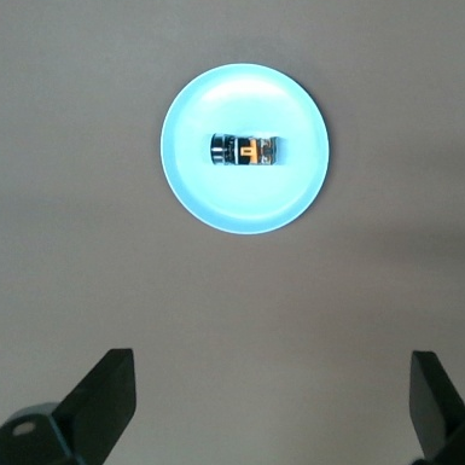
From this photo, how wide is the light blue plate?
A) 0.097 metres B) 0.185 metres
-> B)
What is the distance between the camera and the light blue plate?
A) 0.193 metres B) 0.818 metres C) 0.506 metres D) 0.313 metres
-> C)
